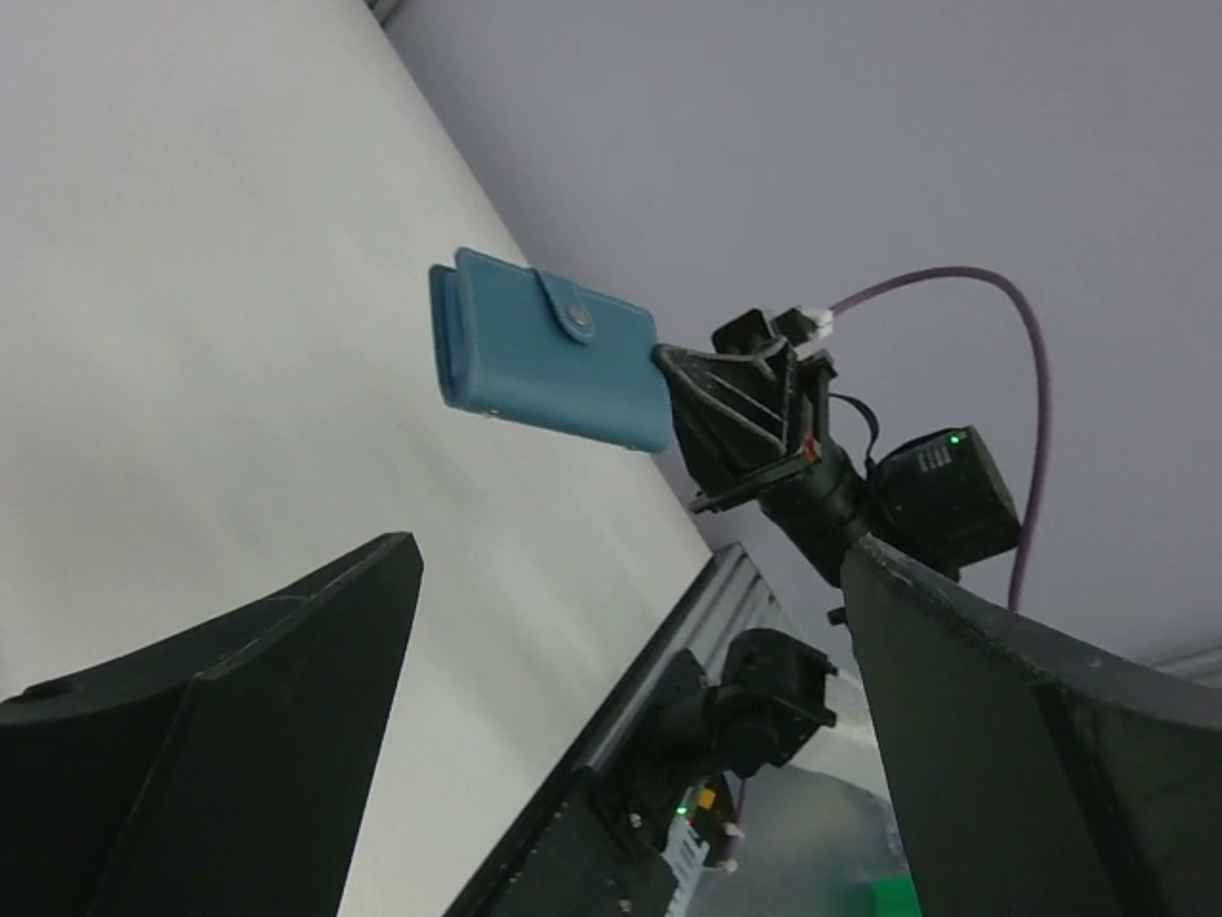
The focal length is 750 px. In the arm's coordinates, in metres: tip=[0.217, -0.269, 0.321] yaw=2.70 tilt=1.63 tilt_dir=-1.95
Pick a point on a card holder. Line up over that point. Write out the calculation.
Card holder: pixel (537, 352)
Where the gripper would land: (86, 870)
Gap right in the picture ~ 0.021 m
Gap up in the picture ~ 0.154 m
Picture right, in the arm's axes = (cos(yaw), sin(yaw)) = (cos(2.70), sin(2.70)) = (-0.904, 0.427)
Picture up, in the arm's axes = (-sin(yaw), cos(yaw)) = (-0.427, -0.904)
Move = gap right * picture right + gap up * picture up = 0.021 * (-0.904, 0.427) + 0.154 * (-0.427, -0.904) = (-0.085, -0.130) m
Target = tip + move = (0.217, -0.269) + (-0.085, -0.130) = (0.132, -0.399) m
Distance to move = sqrt((-0.085)**2 + (-0.130)**2) = 0.155 m
Already lined up (within 0.02 m)? 0.155 >= 0.02, so no
